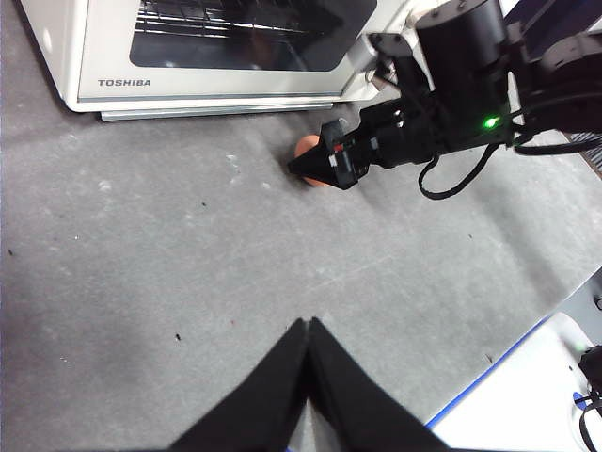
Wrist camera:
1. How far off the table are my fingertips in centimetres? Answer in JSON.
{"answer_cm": 20.5}
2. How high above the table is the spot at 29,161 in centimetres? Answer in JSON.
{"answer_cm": 0.0}
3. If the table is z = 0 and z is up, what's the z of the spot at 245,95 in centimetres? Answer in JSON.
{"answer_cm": 3.7}
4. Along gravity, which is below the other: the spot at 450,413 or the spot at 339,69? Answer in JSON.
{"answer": "spot at 450,413"}
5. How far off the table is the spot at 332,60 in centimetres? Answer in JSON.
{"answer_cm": 8.5}
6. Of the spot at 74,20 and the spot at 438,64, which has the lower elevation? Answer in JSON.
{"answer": "spot at 74,20"}
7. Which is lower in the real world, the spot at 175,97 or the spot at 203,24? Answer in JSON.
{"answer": "spot at 175,97"}
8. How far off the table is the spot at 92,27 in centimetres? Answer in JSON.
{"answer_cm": 10.8}
